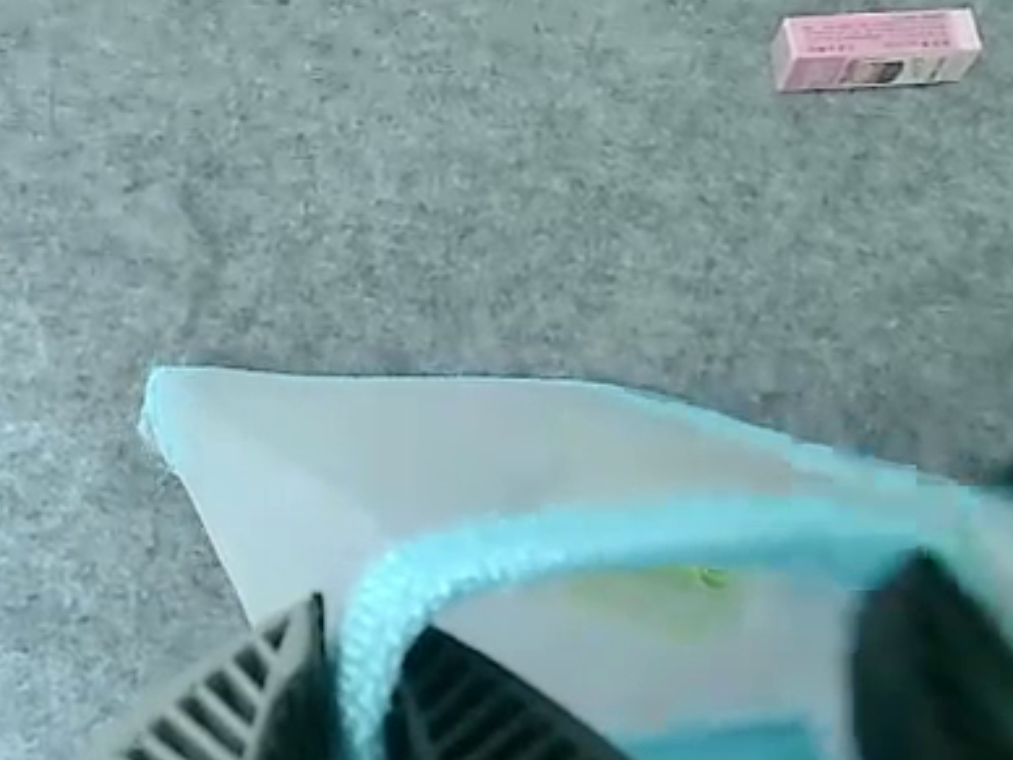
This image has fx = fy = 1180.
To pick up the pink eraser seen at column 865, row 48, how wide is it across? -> 2 centimeters
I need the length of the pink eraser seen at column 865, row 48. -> 6 centimeters
